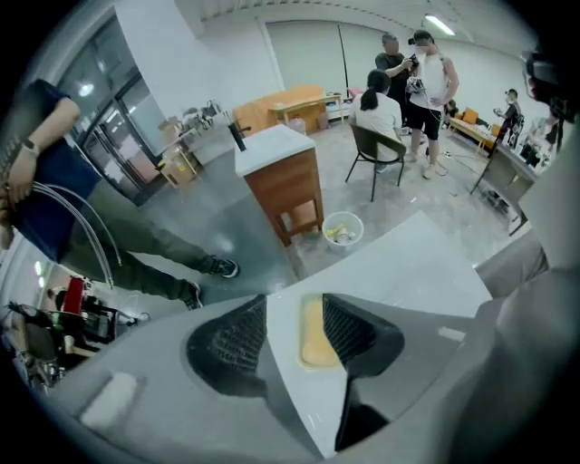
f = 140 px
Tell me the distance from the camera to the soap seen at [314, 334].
About 7.3 inches
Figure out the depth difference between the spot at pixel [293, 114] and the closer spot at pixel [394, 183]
About 34.6 inches
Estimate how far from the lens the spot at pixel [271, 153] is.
About 24.6 inches
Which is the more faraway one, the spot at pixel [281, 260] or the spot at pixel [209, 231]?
The spot at pixel [209, 231]
